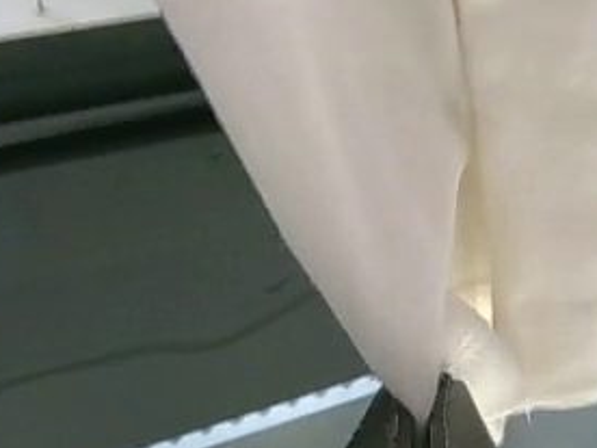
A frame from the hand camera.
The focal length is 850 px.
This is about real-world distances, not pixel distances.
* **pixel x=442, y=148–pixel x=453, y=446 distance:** 0.074m
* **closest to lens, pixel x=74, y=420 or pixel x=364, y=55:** Pixel x=364, y=55
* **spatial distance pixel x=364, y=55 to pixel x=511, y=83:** 0.031m
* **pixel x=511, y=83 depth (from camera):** 0.169m
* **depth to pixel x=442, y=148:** 0.167m
